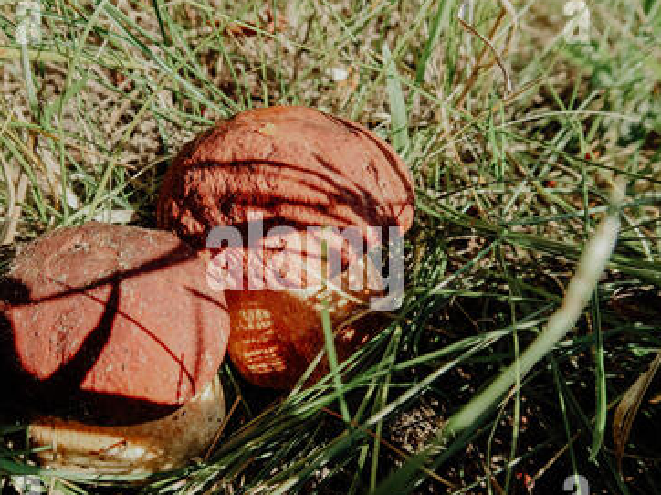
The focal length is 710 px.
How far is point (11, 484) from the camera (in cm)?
24.6
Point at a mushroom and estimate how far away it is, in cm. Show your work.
Pixel: (289, 201)
Edge pixels: (274, 106), (300, 377)
Size in the image = sqrt((300 - 274)^2 + (377 - 106)^2) = 272 px
Real size: about 8.8 cm
Distance from the camera = focal length * real size / size in the image = 710 * 8.8 / 272 = 23.0 cm
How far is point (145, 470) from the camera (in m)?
0.24
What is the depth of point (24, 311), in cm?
20.8
